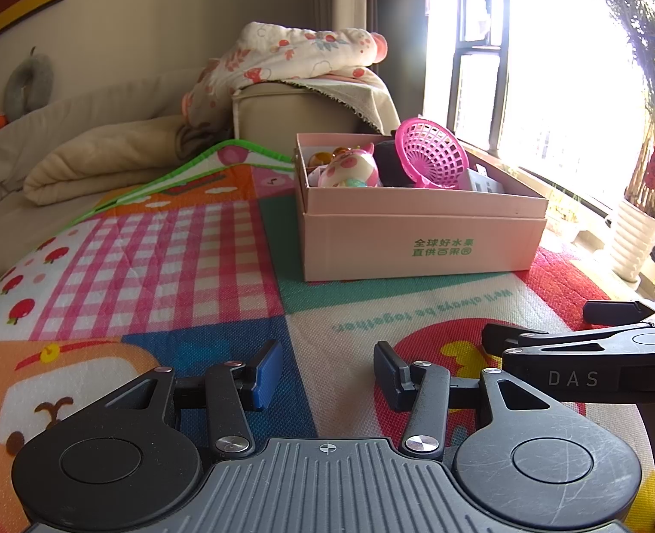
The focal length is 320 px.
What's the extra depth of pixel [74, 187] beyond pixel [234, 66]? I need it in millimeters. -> Approx. 73 millimeters.
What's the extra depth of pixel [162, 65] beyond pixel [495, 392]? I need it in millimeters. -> Approx. 861 millimeters.
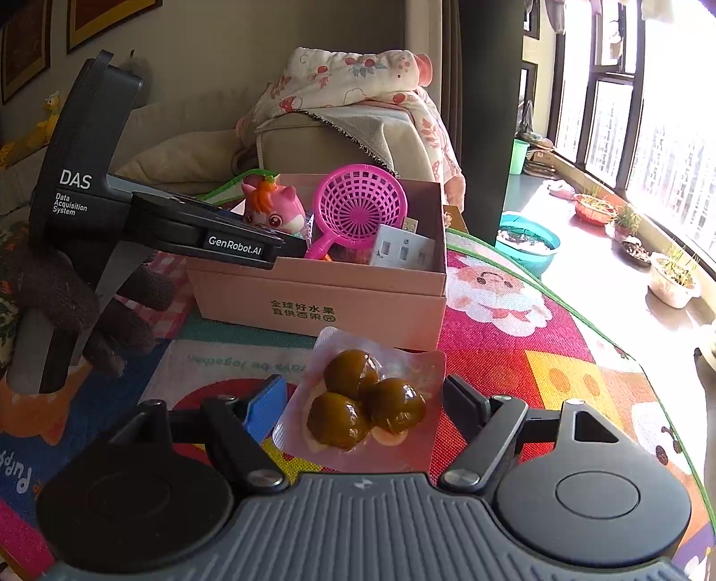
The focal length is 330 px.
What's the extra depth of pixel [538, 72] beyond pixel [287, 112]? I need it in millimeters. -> Approx. 2035 millimeters.
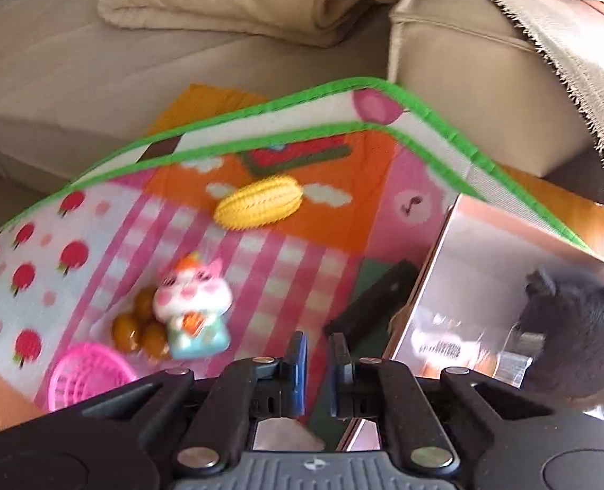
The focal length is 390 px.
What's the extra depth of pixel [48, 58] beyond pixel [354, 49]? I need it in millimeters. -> Approx. 91 millimeters.
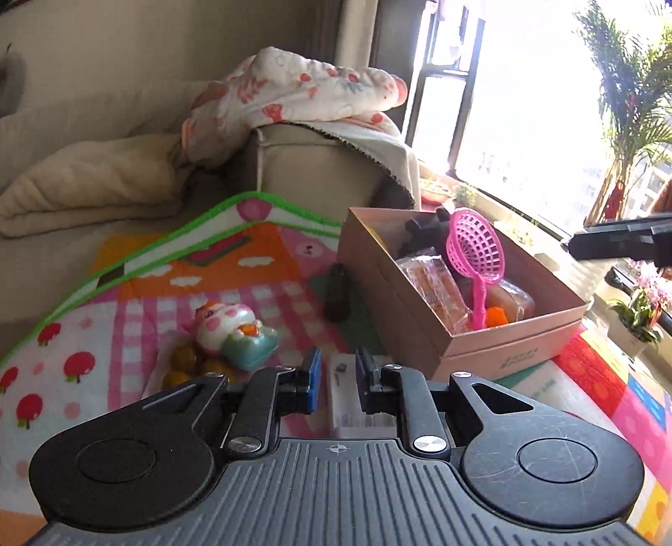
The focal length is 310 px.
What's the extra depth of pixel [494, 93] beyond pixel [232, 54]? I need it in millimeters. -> Approx. 1169 millimeters.
